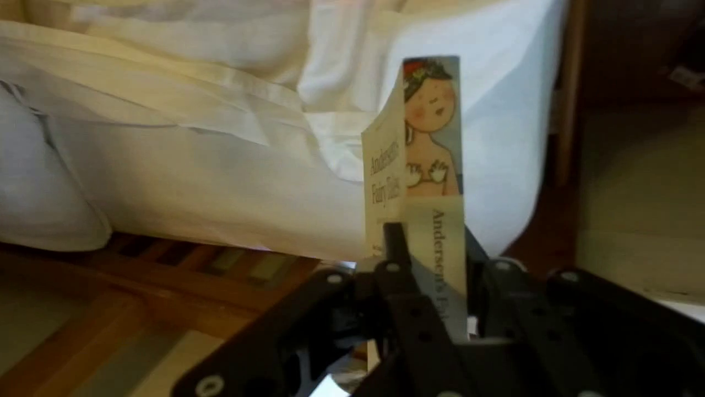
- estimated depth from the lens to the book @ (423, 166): 5.7 inches
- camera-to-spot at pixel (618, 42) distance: 35.8 inches
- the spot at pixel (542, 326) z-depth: 3.6 inches
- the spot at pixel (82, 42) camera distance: 18.8 inches
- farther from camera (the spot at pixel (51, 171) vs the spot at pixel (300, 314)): the spot at pixel (51, 171)
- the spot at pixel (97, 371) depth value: 24.3 inches
